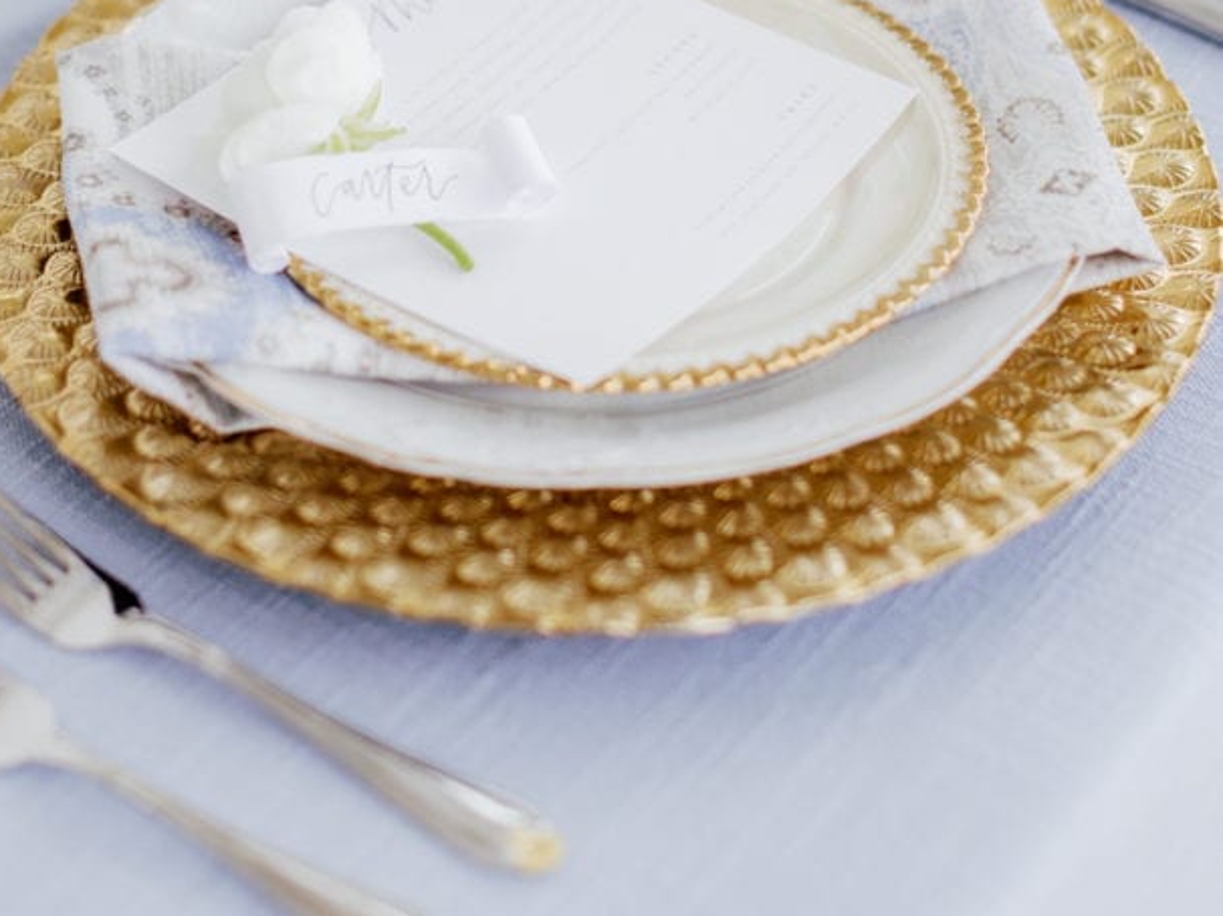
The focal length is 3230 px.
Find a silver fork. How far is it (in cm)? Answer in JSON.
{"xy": [118, 622], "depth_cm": 72.9}
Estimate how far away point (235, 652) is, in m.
0.730
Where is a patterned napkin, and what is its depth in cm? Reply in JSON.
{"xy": [267, 319], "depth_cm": 74.9}
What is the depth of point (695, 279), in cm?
76.3
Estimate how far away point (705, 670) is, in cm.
72.4
